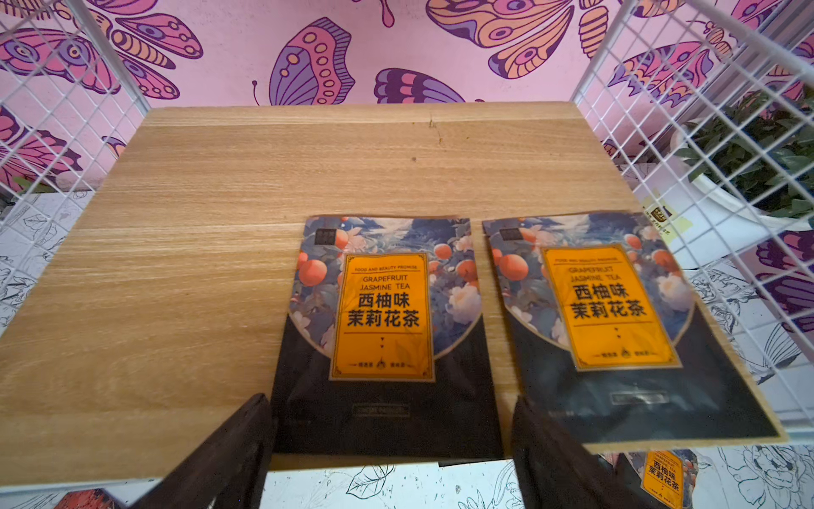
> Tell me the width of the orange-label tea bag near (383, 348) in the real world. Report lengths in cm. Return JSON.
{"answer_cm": 3.8}
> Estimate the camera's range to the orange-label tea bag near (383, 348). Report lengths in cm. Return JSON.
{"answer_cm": 10.8}
